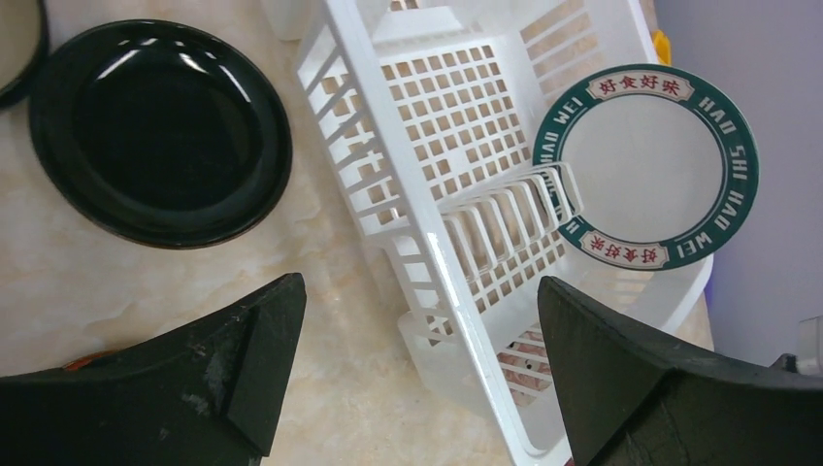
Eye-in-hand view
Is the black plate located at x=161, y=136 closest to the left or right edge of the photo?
left
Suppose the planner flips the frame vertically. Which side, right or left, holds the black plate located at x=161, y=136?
left
